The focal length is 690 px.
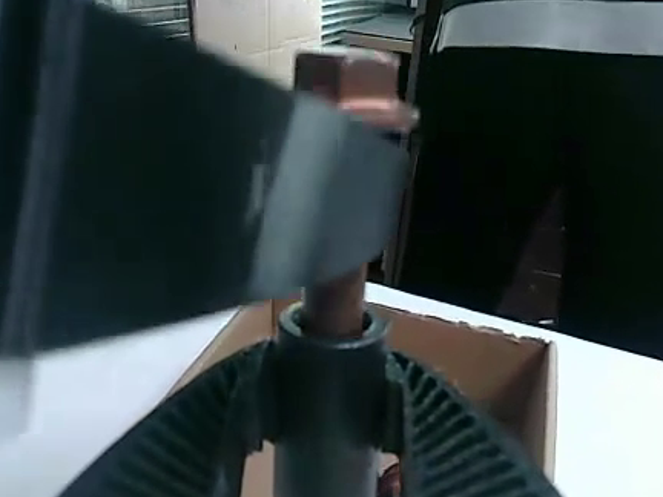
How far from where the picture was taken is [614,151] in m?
0.804

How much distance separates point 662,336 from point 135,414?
0.766 meters

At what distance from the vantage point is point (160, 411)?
0.108m

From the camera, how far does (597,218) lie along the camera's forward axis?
0.852 metres

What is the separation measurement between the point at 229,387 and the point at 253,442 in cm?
1.1

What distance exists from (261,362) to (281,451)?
20 mm

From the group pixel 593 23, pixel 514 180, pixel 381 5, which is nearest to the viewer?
pixel 593 23

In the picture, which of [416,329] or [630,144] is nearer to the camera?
[416,329]

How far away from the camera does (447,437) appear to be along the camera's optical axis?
104 mm

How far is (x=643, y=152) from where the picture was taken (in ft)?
2.590

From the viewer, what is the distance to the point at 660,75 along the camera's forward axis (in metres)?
0.752

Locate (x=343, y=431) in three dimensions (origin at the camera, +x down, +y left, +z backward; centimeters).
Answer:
(3.3, -0.2, -12.4)

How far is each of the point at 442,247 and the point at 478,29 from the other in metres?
0.302

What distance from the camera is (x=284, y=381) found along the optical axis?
0.124m

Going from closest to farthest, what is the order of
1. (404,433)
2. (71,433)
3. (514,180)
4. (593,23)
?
1. (404,433)
2. (71,433)
3. (593,23)
4. (514,180)

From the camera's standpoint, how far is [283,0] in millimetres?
1291

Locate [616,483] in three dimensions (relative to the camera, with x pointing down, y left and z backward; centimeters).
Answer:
(11.3, -13.6, -32.7)

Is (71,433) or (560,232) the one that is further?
(560,232)

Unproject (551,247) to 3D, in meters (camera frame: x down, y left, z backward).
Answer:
(-0.001, -0.311, -0.969)

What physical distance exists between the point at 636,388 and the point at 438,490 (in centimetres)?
35.1

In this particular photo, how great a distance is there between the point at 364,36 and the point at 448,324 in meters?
1.369

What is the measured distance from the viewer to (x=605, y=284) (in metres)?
0.881

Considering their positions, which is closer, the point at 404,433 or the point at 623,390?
the point at 404,433
